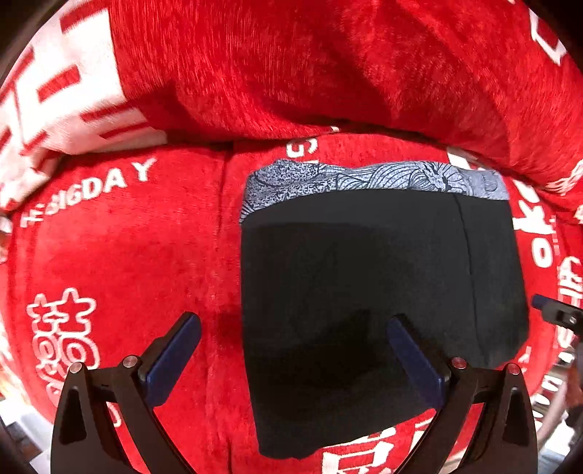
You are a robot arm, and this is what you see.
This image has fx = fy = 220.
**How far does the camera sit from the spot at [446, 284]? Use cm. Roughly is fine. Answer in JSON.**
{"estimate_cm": 13}

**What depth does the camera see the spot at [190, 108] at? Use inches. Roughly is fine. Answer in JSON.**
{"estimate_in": 5}

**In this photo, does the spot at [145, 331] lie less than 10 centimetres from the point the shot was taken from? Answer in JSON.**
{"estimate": false}

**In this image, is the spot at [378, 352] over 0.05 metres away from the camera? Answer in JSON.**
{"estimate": true}

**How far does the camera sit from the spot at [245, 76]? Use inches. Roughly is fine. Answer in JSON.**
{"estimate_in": 6}

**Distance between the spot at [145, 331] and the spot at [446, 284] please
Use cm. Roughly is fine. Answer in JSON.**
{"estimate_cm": 26}

